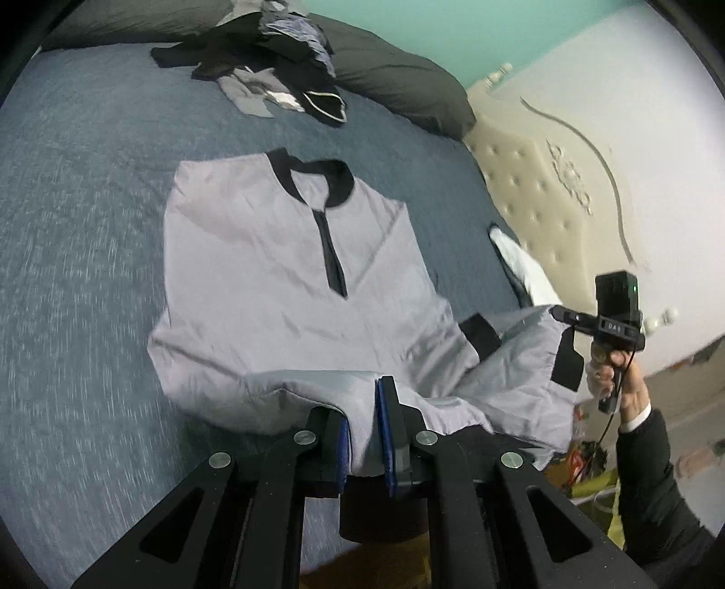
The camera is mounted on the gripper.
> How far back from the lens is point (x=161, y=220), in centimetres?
26.9 centimetres.
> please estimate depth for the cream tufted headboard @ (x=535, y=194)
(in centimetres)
95.1 centimetres.
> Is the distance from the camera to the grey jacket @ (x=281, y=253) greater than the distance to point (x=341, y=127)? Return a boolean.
False
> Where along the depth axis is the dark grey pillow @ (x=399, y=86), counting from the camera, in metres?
0.780 metres.
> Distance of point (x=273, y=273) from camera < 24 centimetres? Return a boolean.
False
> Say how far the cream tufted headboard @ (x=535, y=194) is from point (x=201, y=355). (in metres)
1.262 metres.
